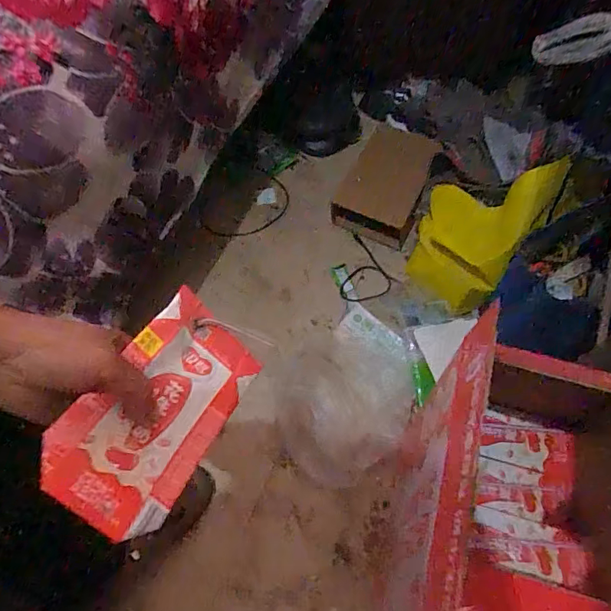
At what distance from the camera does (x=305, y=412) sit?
0.665 meters

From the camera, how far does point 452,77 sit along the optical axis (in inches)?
28.37

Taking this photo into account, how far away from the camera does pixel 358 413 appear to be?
654mm

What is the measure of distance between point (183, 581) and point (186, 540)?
0.046 m

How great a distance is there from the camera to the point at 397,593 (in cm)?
57.0

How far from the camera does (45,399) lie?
27.4 cm

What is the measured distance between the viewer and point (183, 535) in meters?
0.608

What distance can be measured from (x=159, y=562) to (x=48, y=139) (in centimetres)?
49.8

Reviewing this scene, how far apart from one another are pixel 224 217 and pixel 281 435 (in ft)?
1.306

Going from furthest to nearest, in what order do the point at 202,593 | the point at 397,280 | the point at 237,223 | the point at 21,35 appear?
the point at 237,223
the point at 397,280
the point at 202,593
the point at 21,35

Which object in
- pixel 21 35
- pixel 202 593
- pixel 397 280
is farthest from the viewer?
pixel 397 280

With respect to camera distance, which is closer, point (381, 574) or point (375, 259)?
point (381, 574)

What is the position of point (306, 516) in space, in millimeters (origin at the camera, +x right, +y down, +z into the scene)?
(1, 277, 625)

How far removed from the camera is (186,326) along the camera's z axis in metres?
0.338

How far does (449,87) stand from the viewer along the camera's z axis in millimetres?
748

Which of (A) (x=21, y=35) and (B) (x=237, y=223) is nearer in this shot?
(A) (x=21, y=35)

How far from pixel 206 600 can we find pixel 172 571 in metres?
0.055

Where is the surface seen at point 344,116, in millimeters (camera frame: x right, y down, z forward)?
(72, -352, 883)

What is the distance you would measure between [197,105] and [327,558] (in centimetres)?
58.1

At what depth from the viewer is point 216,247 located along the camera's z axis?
829mm

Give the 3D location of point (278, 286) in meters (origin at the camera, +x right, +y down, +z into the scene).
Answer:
(-0.045, -0.031, 0.802)

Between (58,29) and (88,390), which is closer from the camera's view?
(88,390)

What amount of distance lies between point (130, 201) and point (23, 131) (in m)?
0.145
